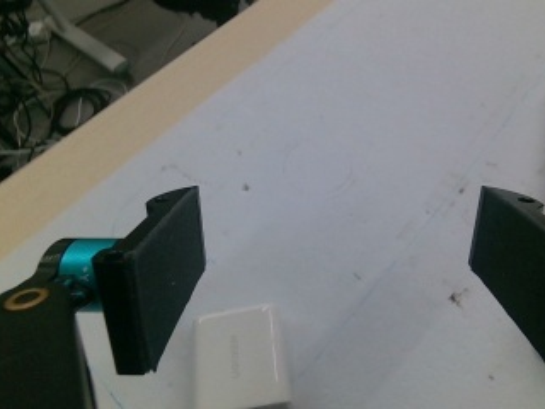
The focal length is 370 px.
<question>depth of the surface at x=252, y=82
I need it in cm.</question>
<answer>roughly 32.4 centimeters</answer>
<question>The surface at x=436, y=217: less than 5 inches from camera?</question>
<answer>no</answer>
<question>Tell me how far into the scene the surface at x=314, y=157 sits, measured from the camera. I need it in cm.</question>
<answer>roughly 27.5 centimeters</answer>
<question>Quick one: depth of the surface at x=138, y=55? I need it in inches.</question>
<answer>roughly 57.9 inches</answer>
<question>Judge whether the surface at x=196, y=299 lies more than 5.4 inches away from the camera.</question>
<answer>yes</answer>
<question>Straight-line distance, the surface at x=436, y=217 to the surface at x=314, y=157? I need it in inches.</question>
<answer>roughly 3.8 inches</answer>
